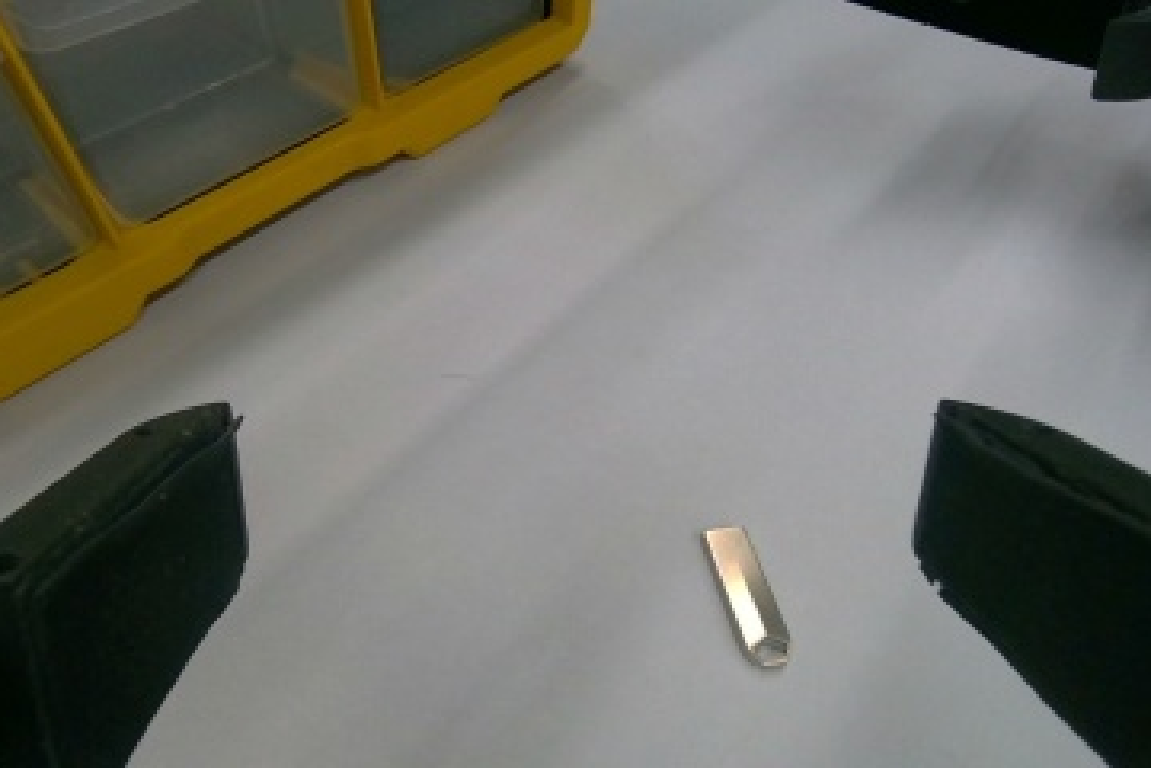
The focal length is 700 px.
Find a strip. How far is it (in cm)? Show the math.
Position in the image: (746, 593)
Edge pixels: (722, 530), (774, 668)
Span in the image = √((774 − 722)² + (668 − 530)²) = 147 px
Real span ≈ 3.8 cm
Depth = focal length × real span / span in the image = 700 × 3.8 / 147 = 18.1 cm
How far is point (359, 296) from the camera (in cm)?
25.9
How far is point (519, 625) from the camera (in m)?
0.182
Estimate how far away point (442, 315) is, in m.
0.253
